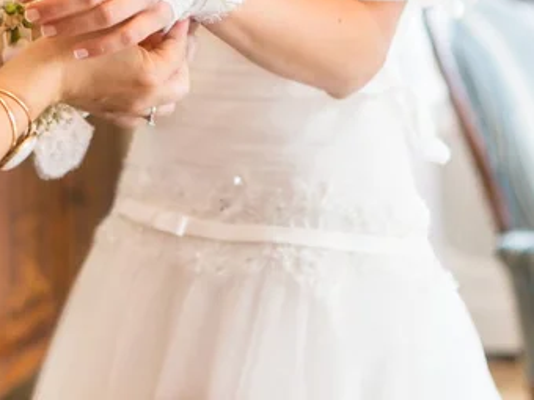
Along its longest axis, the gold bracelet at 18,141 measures 0.06 meters.
